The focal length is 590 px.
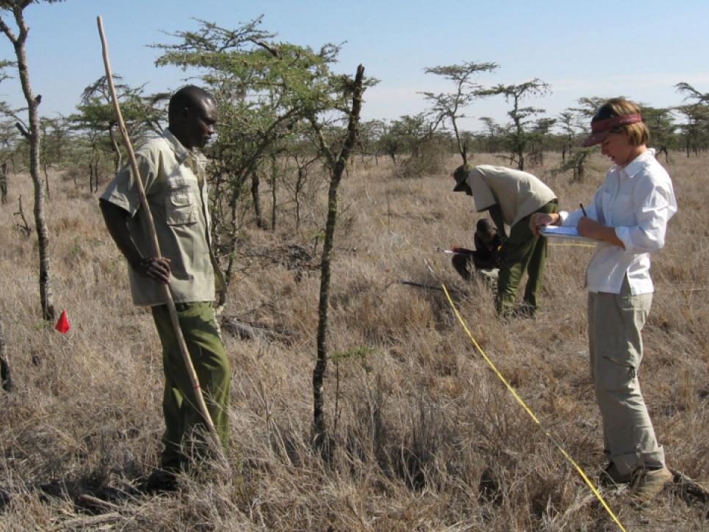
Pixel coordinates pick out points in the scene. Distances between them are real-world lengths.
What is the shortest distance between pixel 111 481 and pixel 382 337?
2375 mm

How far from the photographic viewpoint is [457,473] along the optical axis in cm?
250

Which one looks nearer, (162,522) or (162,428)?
(162,522)

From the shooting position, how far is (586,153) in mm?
16985

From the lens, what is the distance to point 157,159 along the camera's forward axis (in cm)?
229

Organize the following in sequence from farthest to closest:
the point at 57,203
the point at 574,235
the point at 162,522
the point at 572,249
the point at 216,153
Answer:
the point at 57,203
the point at 572,249
the point at 216,153
the point at 574,235
the point at 162,522

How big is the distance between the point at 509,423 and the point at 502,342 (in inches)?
60.8

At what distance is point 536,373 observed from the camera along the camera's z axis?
383cm

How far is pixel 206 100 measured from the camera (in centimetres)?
242

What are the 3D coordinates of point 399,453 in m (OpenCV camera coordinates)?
(0.20, 0.84, 2.63)

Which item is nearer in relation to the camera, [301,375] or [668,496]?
[668,496]

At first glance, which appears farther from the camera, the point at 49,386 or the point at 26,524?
the point at 49,386

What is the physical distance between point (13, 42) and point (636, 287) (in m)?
3.81

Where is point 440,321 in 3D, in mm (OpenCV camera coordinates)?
(713, 463, 4889)

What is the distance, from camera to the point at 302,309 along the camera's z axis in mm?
5018

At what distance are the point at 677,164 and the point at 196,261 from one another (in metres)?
26.6

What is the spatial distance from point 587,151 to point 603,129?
16.6m

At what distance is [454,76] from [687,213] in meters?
10.0

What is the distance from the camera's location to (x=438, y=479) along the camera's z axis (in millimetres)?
2442

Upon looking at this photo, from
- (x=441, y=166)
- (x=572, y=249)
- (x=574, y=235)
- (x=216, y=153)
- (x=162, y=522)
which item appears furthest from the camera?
(x=441, y=166)

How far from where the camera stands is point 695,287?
5.32m

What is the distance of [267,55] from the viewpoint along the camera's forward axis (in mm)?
3787

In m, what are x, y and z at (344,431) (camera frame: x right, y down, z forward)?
(-0.05, 0.74, 2.63)
